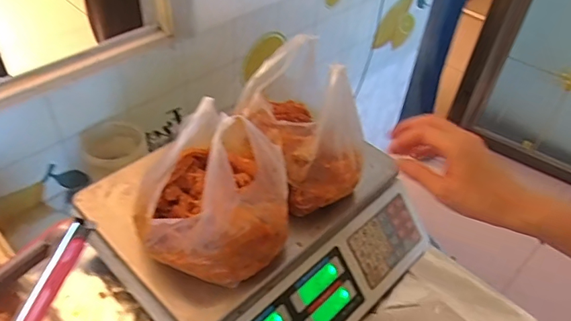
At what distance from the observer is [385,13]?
1.05m

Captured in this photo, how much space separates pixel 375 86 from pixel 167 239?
0.89m

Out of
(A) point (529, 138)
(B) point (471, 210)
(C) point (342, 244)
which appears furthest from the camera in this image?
(A) point (529, 138)

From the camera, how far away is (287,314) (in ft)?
1.59

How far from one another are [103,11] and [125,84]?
2.587 feet

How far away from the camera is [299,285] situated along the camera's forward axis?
0.49m

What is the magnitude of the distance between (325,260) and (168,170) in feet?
0.67

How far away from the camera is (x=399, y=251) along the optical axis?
1.918ft

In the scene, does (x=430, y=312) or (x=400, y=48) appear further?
(x=400, y=48)

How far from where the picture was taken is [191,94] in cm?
75.5

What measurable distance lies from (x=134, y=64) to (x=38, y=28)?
178.6cm

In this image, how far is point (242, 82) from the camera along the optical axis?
2.720 feet

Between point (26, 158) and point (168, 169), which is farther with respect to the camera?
point (26, 158)

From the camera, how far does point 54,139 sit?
608 millimetres

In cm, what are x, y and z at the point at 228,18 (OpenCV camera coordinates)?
(-9.0, -22.2, 73.1)

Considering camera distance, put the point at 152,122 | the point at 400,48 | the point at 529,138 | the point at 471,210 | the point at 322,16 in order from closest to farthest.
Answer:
the point at 471,210
the point at 152,122
the point at 322,16
the point at 400,48
the point at 529,138

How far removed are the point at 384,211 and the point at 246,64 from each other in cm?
37.8

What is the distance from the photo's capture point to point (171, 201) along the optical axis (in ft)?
1.55

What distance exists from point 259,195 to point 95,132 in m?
0.33

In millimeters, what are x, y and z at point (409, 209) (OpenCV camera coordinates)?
(161, 64, 608)

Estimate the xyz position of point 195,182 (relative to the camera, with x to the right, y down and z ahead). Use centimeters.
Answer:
(-9.3, 2.3, 48.4)

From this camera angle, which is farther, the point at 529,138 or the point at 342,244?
the point at 529,138

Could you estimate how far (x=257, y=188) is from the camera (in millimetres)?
441
